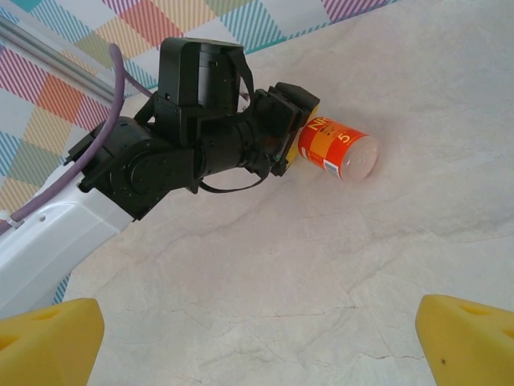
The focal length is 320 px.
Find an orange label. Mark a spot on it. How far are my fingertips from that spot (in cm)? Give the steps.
Where the fingertips would meet: at (258, 313), depth ≈ 9.3 cm
Orange label: at (325, 140), depth ≈ 36.0 cm
Forward = object depth − fingertip depth = 36.0 − 9.3 = 26.7 cm
Right of the fingertips ≈ 8.1 cm
Down from the fingertips ≈ -9.6 cm
Distance = √(forward² + right² + down²) = √(26.7² + 8.1² + (-9.6)²) = 29.5 cm
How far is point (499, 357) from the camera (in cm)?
6.3
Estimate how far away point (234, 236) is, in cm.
47.0
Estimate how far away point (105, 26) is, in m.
0.62
